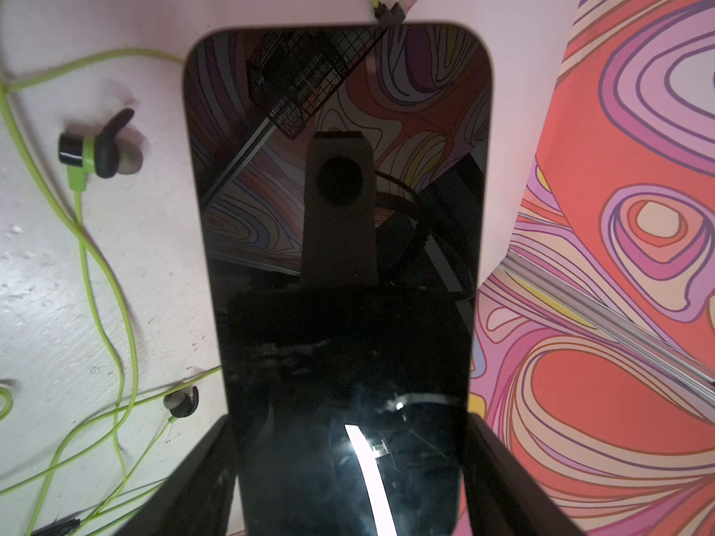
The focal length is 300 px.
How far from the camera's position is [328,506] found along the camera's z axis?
6.2 cm

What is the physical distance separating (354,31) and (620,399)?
0.784 meters

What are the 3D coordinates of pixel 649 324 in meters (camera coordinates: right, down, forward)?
(0.558, 0.100, 0.603)

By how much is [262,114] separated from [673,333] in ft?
2.628

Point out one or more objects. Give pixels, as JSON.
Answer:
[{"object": "phone", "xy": [338, 232]}]

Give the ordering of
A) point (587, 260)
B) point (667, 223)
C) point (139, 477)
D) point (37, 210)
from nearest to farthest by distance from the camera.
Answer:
1. point (37, 210)
2. point (139, 477)
3. point (667, 223)
4. point (587, 260)

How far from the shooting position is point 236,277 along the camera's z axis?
78 millimetres

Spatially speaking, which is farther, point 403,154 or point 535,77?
point 535,77

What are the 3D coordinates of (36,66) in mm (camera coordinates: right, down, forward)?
(-101, -59, 88)

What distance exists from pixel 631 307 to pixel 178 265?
2.534 feet

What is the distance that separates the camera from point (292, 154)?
0.230ft

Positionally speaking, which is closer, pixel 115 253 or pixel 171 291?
pixel 115 253

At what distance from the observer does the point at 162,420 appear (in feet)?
0.696

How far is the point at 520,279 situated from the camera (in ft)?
2.455

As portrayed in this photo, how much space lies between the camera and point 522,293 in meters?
0.733

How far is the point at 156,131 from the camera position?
0.392 ft

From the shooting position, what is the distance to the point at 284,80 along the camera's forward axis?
0.219ft

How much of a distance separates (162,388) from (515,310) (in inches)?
28.48
